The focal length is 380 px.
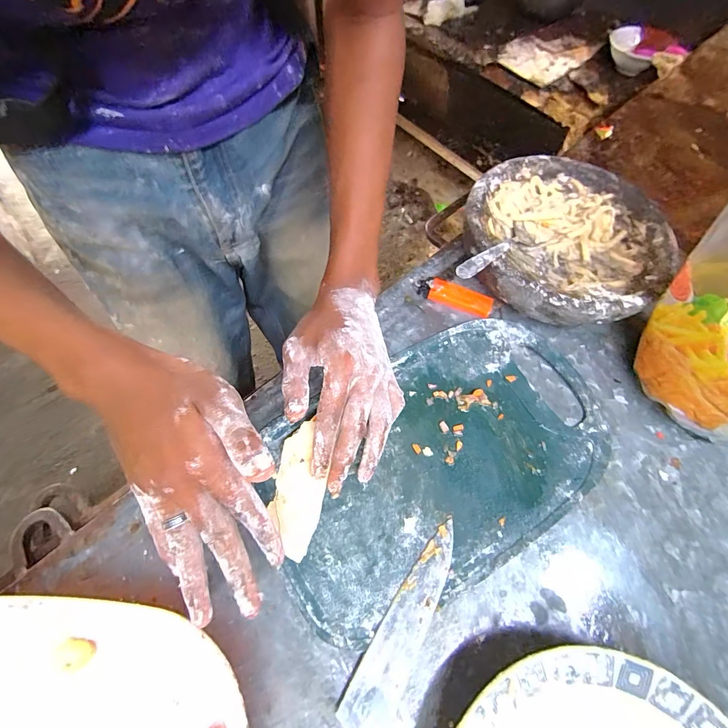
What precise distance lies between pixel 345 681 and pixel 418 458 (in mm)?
158

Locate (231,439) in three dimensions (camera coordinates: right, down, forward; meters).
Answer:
(-0.080, 0.045, 0.226)

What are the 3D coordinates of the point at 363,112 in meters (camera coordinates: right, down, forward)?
(0.000, -0.208, 0.310)

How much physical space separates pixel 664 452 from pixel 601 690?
0.195m

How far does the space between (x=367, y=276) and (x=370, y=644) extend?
28.1 centimetres

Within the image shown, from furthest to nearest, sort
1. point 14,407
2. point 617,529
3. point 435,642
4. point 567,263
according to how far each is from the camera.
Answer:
point 14,407 > point 567,263 > point 617,529 > point 435,642

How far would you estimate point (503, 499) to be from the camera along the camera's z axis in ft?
0.990

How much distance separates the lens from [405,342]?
1.212 ft

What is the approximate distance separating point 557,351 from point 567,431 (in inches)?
3.14

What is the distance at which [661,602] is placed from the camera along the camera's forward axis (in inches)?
10.81

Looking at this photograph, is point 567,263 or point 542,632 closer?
point 542,632

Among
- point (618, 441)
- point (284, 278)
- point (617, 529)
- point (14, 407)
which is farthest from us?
point (14, 407)

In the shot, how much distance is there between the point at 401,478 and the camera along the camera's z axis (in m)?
0.309

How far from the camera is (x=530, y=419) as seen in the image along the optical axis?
33.3cm

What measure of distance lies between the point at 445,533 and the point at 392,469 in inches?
2.46

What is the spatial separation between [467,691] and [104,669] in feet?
0.780

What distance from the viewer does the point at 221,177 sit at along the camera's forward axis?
15.11 inches

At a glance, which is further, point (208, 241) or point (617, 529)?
point (208, 241)

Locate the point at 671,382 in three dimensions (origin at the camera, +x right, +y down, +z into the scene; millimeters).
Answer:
(258, 15, 315)

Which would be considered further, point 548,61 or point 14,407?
point 14,407

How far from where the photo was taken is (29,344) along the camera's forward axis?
0.236 m

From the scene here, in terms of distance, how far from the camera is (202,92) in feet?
1.049

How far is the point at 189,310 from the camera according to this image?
483 mm
